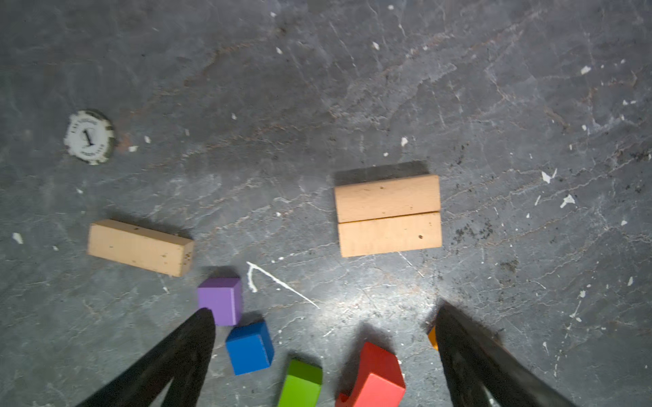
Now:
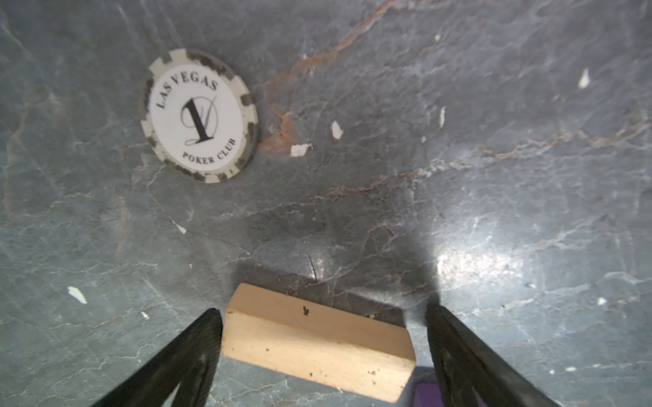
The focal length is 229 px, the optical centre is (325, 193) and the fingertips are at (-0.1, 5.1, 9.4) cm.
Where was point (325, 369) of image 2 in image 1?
[141, 257]
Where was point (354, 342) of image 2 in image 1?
[153, 237]
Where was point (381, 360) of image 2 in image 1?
[166, 246]
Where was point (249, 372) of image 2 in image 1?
[113, 284]
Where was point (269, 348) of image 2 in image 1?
[112, 246]
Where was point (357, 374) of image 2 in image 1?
[156, 258]
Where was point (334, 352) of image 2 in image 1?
[144, 245]
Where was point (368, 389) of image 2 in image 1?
[163, 268]
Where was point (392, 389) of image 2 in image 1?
[175, 266]
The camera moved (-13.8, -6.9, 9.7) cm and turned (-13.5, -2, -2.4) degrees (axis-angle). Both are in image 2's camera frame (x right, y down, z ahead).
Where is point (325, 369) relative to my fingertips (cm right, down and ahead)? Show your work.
Same point in image 1: (141, 257)
Lens distortion: small
Corrected for the turn = (141, 257) rotated by (13.5, 2, 2.4) degrees = (158, 193)
Parallax in y = 193 - 369 = -176 px
Pixels from centre = 193 - 193 = 0 px
Depth = (focal length × move down - pixels from centre × move ahead) / parallax = (229 × (-6.9) - 0 × 9.7) / (-176) = (-1580.1 - 0) / (-176) = -1580.1 / (-176) = 9.0 cm
Right of the camera ≈ 0.0 cm
Down from the camera ≈ 6.5 cm
Offset = (right, down, depth) - fingertips = (0.0, 6.5, 9.0) - (-0.1, 5.1, 9.4) = (0.1, 1.4, -0.4) cm
Between the fingers? maybe
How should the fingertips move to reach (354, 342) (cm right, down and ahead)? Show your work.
Same point in image 1: (153, 237)
Lens distortion: small
Corrected for the turn = (153, 237) rotated by (13.5, 2, 2.4) degrees = (167, 175)
Parallax in x = 167 - 354 = -187 px
Pixels from centre = 167 - 325 = -158 px
Depth = (focal length × move right - pixels from centre × move ahead) / parallax = (229 × (-13.8) - (-158) × 9.7) / (-187) = (-3160.2 - (-1532.6)) / (-187) = -1627.6 / (-187) = 8.7 cm
Right of the camera ≈ 1.1 cm
Down from the camera ≈ 5.3 cm
Offset = (right, down, depth) - fingertips = (1.1, 5.3, 8.7) - (-0.1, 5.1, 9.4) = (1.2, 0.2, -0.7) cm
Between the fingers? yes
